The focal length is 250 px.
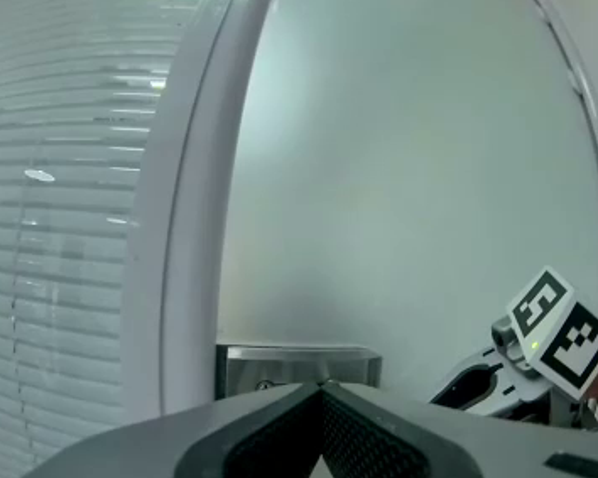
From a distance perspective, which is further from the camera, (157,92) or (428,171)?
(428,171)

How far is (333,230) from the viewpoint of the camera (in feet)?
0.892

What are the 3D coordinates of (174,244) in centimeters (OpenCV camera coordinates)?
(-9.6, 0.3, 18.7)

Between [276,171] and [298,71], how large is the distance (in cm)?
13.9

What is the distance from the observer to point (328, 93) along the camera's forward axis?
293 mm

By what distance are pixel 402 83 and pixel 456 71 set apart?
130 millimetres

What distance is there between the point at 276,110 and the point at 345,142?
0.087m

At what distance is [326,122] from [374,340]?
258mm

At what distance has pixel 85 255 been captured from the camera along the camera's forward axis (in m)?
0.185

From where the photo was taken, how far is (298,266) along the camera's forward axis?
0.855ft

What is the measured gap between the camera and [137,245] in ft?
0.586

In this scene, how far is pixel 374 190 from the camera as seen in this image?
286 millimetres

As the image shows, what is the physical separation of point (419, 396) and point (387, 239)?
0.677 ft

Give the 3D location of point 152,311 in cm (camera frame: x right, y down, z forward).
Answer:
(-11.2, 5.4, 17.6)

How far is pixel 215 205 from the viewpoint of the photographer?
205 millimetres

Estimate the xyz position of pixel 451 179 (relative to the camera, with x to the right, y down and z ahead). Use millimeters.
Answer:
(205, -83, 310)

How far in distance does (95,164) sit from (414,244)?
1.120ft

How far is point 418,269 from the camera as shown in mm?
286

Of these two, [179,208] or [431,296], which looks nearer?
[179,208]

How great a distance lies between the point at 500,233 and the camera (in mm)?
319

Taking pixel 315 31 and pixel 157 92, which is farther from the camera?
pixel 315 31
